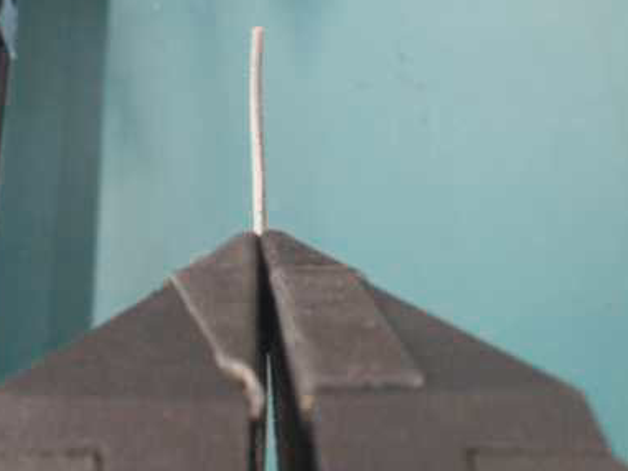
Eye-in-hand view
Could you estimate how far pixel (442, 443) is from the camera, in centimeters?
Maybe 8.2 cm.
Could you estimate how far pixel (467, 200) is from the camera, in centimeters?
Maybe 33.5 cm.
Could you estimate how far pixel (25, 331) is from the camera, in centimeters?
Maybe 31.8 cm.
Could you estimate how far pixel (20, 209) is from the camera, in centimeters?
Maybe 33.7 cm.
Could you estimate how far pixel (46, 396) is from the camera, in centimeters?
Maybe 8.4 cm.
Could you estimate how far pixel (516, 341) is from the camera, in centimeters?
Maybe 31.4 cm.
